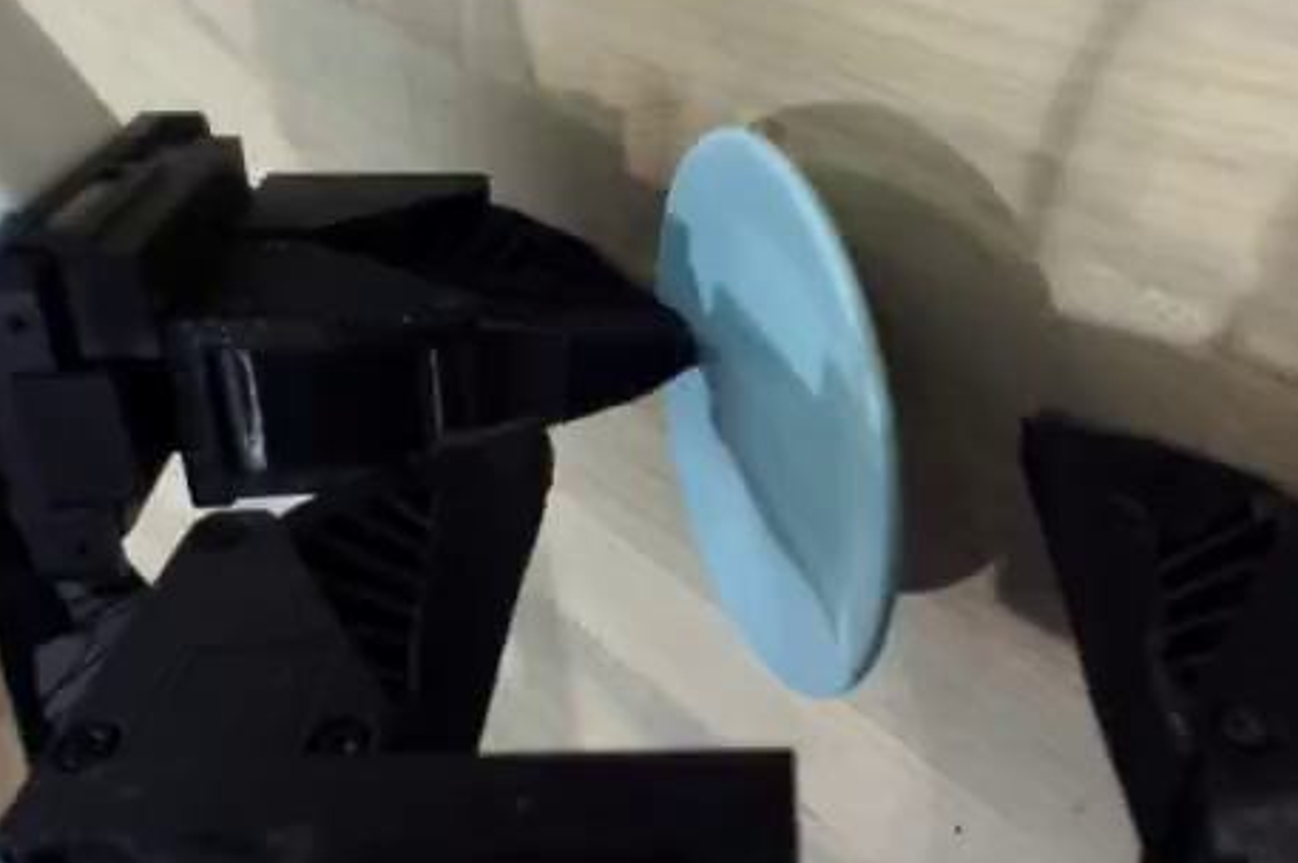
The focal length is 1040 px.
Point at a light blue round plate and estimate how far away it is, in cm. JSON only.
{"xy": [776, 410], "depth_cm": 20.7}
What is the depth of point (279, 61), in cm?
32.7
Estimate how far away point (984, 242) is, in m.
0.199
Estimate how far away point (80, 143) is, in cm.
20.7
